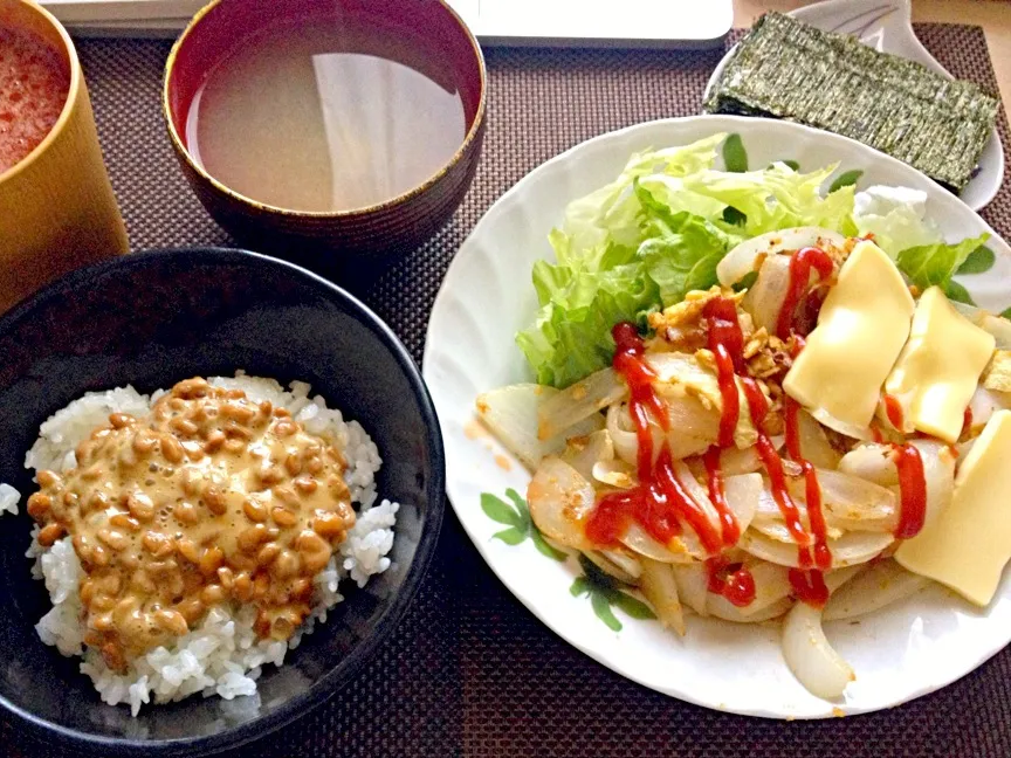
The real width of the creamy sauce on natto at (x=194, y=518) is roughly 9.3 cm.
The white steamed rice at (x=221, y=628) is roughly 11.4 cm across.
Of the white steamed rice at (x=221, y=628) and the shredded lettuce at (x=692, y=240), the one nearer the lens is the white steamed rice.
Lengthwise, the shredded lettuce at (x=692, y=240) comes in at around 14.2 cm.
Measured along its longest side, the sliced cheese at (x=854, y=342) is about 6.0 cm.
As for the black bowl rim at (x=243, y=729) and the sliced cheese at (x=854, y=342), the farther away is the sliced cheese.
